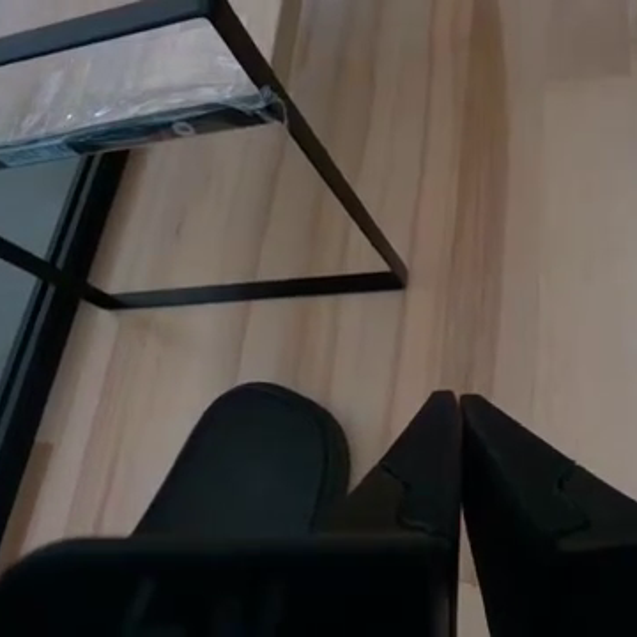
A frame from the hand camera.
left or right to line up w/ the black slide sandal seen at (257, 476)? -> Left.
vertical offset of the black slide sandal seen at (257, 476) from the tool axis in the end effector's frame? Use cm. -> 10.0 cm down.
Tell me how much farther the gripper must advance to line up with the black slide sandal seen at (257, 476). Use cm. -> About 12.5 cm.
